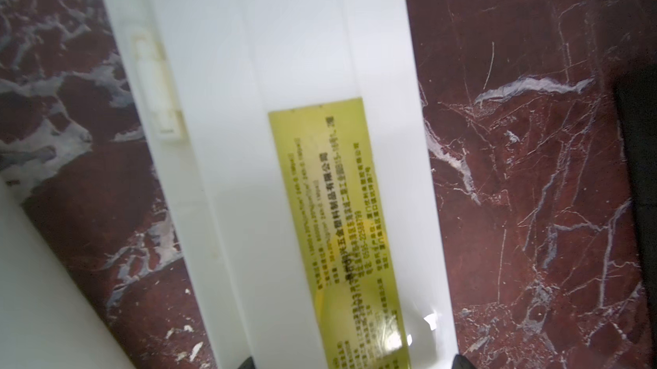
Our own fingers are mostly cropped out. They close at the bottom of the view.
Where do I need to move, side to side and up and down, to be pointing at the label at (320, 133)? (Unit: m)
left: 0.01, up: 0.07
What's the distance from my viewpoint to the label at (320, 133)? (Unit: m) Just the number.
0.08
